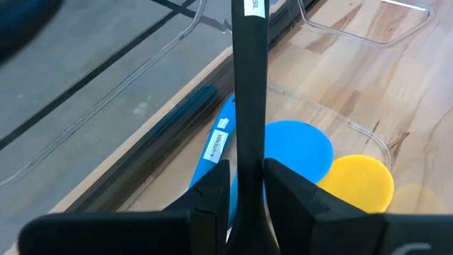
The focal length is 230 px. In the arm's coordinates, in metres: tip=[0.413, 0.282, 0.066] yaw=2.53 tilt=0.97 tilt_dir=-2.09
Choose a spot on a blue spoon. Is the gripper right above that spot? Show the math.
Blue spoon: at (297, 144)
Spot straight below the gripper: (249, 169)
Gap right in the picture ≈ 0.033 m
Gap up in the picture ≈ 0.035 m
Picture right, in the arm's axes = (cos(yaw), sin(yaw)) = (cos(2.53), sin(2.53)) = (-0.819, 0.574)
Picture up, in the arm's axes = (-sin(yaw), cos(yaw)) = (-0.574, -0.819)
Move = gap right × picture right + gap up × picture up = 0.033 × (-0.819, 0.574) + 0.035 × (-0.574, -0.819) = (-0.047, -0.010) m
Goal = tip + move = (0.413, 0.282) + (-0.047, -0.010) = (0.366, 0.272) m
Length of the move = √((-0.047)² + (-0.010)²) = 0.048 m
Lined up (within 0.02 m)? 0.048 ≥ 0.02, so no
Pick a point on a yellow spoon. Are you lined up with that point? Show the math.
Yellow spoon: at (362, 180)
Spot straight below the gripper: (249, 169)
Gap right in the picture ≈ 0.073 m
Gap up in the picture ≈ 0.013 m (measured parallel to the ground, though from here the point appears below the landing spot)
Picture right, in the arm's axes = (cos(yaw), sin(yaw)) = (cos(2.53), sin(2.53)) = (-0.819, 0.574)
Picture up, in the arm's axes = (-sin(yaw), cos(yaw)) = (-0.574, -0.819)
Move = gap right × picture right + gap up × picture up = 0.073 × (-0.819, 0.574) + 0.013 × (-0.574, -0.819) = (-0.067, 0.031) m
Goal = tip + move = (0.413, 0.282) + (-0.067, 0.031) = (0.346, 0.313) m
Length of the move = √((-0.067)² + 0.031²) = 0.074 m
Lined up (within 0.02 m)? 0.074 ≥ 0.02, so no
